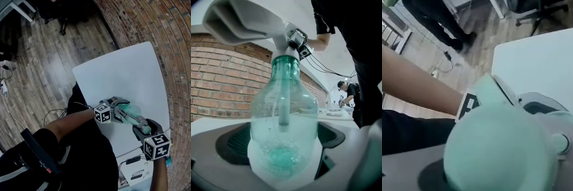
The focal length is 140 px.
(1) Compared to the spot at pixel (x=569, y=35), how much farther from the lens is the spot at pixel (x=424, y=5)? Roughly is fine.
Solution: It's 1.0 meters farther away.
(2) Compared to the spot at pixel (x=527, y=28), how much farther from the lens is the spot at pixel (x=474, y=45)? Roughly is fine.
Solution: It's 0.4 meters farther away.
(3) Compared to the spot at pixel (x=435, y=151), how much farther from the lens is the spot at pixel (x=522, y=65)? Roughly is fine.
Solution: It's 0.3 meters farther away.
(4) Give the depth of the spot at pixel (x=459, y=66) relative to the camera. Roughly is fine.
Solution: Its depth is about 1.8 meters.
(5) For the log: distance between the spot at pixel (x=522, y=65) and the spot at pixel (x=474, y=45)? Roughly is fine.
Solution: Estimated: 1.5 meters.
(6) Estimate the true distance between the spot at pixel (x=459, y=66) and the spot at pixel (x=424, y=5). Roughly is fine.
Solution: ~0.8 meters
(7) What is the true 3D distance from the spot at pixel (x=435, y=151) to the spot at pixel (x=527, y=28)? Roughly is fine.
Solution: 1.7 meters or so.
